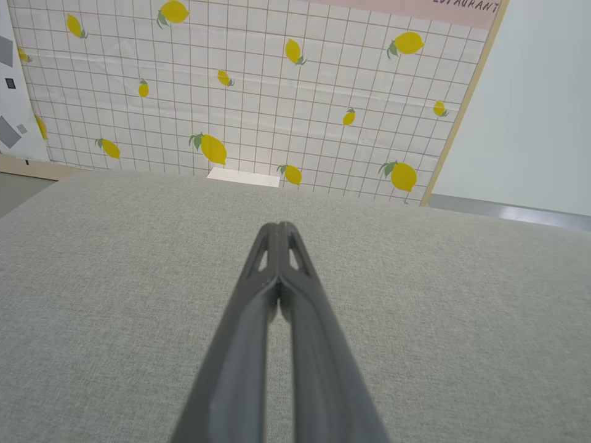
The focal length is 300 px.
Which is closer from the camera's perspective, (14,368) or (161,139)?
(14,368)

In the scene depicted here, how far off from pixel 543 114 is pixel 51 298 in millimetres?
1335

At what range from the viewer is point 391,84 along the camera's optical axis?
2.611 ft

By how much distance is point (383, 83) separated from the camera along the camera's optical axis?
2.604 ft

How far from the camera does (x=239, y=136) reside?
877 millimetres

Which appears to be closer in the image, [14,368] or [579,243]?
[14,368]

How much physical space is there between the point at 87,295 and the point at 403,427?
0.243 meters

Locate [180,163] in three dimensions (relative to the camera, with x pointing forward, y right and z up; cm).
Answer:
(92.9, -36.9, 18.7)

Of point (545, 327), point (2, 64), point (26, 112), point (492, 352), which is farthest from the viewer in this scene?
point (26, 112)

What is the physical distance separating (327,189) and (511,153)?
2.214 feet

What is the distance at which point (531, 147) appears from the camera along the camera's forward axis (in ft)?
3.517

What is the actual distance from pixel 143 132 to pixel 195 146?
16.4cm

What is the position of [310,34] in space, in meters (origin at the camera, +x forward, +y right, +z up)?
(0.729, 0.038, 0.466)

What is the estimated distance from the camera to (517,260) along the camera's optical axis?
0.355 metres

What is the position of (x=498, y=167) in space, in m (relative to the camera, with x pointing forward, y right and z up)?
(1.113, 0.719, 0.193)

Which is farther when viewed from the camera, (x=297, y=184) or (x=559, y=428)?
(x=297, y=184)

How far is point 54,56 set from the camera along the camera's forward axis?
745 mm

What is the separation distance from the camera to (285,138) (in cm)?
87.6

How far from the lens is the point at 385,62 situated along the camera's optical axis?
76.6 cm

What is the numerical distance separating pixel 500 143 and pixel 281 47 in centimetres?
81.8

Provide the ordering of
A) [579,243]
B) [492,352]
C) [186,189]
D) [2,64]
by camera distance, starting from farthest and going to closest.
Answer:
1. [2,64]
2. [579,243]
3. [186,189]
4. [492,352]

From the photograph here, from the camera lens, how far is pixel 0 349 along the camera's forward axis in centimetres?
18.0

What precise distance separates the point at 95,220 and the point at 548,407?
0.418 m
